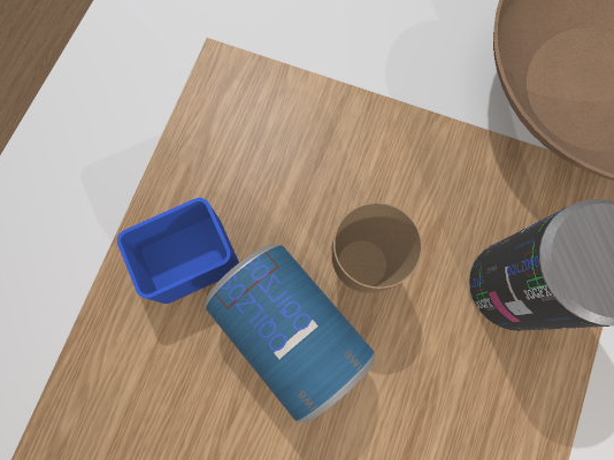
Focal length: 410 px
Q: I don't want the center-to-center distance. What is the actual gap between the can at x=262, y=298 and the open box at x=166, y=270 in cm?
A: 1.2
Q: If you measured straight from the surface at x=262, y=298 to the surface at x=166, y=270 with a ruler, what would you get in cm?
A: 11.7
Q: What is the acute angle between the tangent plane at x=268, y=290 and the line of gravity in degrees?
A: 80
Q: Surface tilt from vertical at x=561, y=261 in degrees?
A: 90
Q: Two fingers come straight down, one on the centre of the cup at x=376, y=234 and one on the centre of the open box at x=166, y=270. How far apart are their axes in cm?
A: 14.5
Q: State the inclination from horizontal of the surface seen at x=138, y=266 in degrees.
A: 90
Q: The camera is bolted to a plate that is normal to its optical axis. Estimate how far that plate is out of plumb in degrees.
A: 75
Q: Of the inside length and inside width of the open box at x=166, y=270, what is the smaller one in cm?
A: 5.0
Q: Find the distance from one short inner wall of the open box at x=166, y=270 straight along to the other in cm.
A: 6.9
